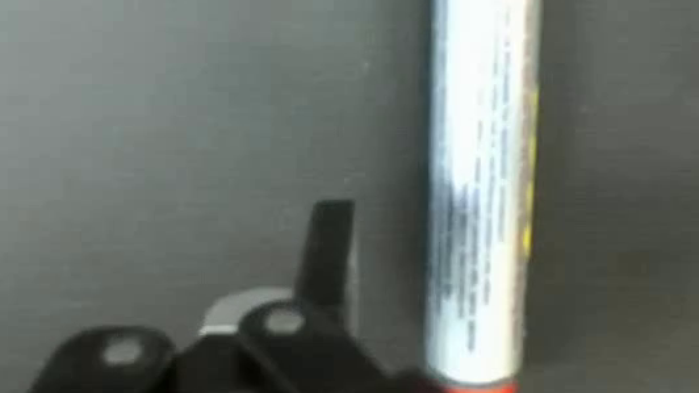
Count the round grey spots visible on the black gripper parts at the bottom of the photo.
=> Two spots
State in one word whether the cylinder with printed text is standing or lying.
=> Lying
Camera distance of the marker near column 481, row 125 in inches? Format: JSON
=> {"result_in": 6.4}
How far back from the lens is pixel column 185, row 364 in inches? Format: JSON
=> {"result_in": 4.8}
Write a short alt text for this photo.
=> A white marker-like cylinder with printed text and a red end lies on a grey surface beside a black gripper.
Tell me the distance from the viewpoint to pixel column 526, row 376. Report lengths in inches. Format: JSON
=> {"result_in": 7.9}
